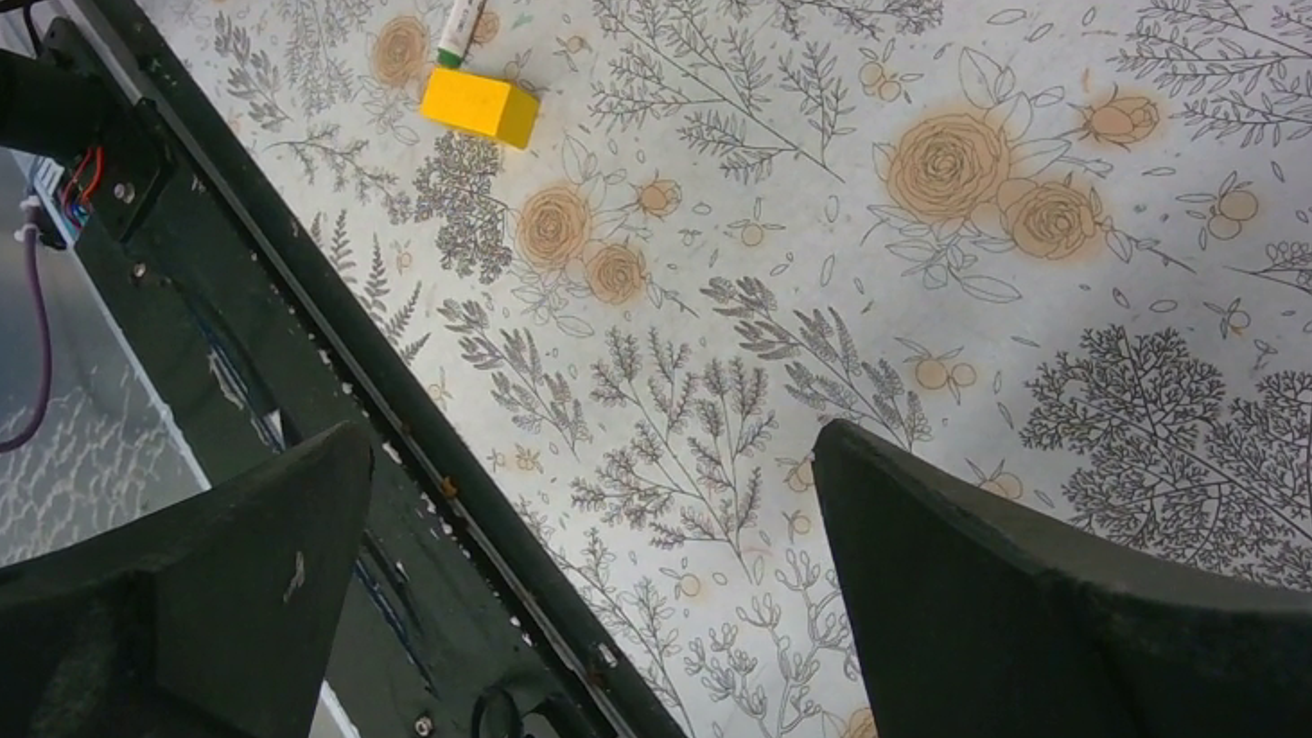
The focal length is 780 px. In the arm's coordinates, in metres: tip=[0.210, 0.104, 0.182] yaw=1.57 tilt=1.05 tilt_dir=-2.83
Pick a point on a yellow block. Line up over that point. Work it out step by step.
Yellow block: pixel (480, 105)
Spot straight below the gripper: (814, 428)
Gap right in the image ≈ -0.143 m
Gap up in the image ≈ 0.150 m
Image right, in the arm's axes = (cos(yaw), sin(yaw)) = (cos(1.57), sin(1.57)) = (0.001, 1.000)
Image up, in the arm's axes = (-sin(yaw), cos(yaw)) = (-1.000, 0.001)
Move = gap right * image right + gap up * image up = -0.143 * (0.001, 1.000) + 0.150 * (-1.000, 0.001) = (-0.150, -0.143) m
Target = tip + move = (0.210, 0.104) + (-0.150, -0.143) = (0.060, -0.039) m
Distance to move = sqrt((-0.150)^2 + (-0.143)^2) = 0.207 m
Lined up before moving (within 0.02 m)? 0.207 >= 0.02, so no
